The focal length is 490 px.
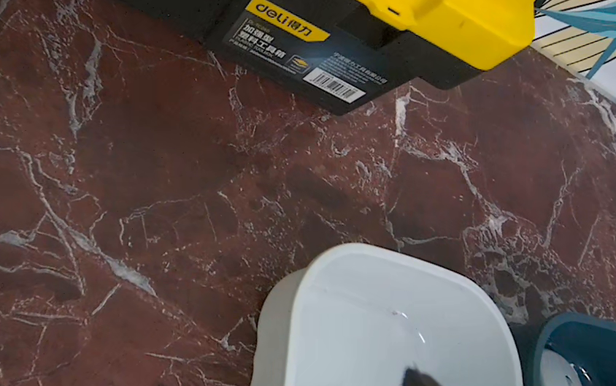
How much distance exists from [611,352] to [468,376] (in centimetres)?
12.8

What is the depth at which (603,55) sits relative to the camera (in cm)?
60.9

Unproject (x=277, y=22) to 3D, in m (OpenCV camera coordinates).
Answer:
(-0.020, -0.101, 0.302)

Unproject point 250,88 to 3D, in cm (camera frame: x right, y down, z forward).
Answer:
(-4.4, -7.4, 36.5)

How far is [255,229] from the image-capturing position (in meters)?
0.344

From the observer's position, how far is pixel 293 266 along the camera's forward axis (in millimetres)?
354

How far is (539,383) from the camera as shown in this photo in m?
0.367

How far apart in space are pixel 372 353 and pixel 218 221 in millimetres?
137

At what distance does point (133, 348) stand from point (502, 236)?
328mm

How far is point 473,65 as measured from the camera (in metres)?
0.291

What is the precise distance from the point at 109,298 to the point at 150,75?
14.0 centimetres

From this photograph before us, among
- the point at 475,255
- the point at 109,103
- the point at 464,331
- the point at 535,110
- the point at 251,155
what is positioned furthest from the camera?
the point at 535,110

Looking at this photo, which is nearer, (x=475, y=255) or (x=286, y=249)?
(x=286, y=249)

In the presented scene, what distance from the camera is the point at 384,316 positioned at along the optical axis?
1.262 ft

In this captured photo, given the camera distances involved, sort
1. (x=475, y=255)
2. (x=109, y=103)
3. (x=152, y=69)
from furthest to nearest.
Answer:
(x=475, y=255) > (x=152, y=69) > (x=109, y=103)

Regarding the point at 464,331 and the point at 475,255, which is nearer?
the point at 464,331

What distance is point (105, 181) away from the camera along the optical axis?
0.957 feet

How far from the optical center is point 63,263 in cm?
27.0

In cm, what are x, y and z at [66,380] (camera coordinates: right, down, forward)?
(-13.3, 9.6, 26.2)

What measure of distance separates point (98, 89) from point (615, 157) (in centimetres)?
54.3

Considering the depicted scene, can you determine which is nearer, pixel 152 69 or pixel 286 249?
pixel 152 69

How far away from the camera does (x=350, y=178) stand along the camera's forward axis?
399 millimetres

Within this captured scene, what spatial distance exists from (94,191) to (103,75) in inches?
2.92
